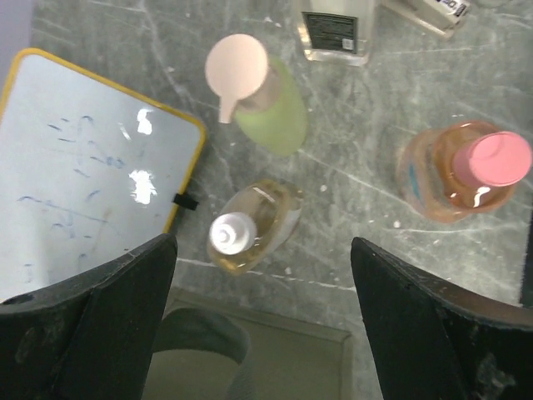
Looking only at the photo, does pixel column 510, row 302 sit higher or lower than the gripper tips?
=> lower
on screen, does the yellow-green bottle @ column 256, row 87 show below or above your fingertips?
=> above
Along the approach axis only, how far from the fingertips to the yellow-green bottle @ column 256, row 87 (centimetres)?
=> 13.0 centimetres
